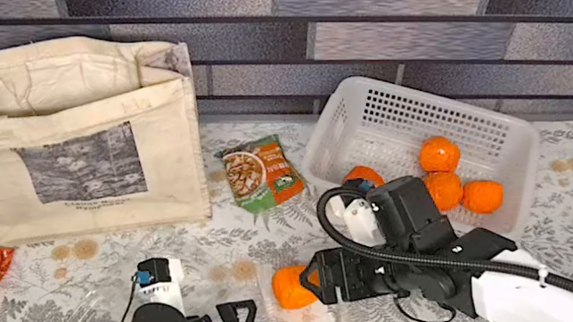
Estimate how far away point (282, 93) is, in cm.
123.7
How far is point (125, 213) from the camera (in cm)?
107.5
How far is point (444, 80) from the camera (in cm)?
122.1
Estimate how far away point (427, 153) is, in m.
1.132
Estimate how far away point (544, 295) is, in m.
0.561
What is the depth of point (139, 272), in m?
0.758
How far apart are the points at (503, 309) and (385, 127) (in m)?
0.638
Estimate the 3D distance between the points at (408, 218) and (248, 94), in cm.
62.3
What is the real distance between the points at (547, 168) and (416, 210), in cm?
60.1
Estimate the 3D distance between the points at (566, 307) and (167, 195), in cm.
66.4
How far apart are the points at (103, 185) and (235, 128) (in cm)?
31.6
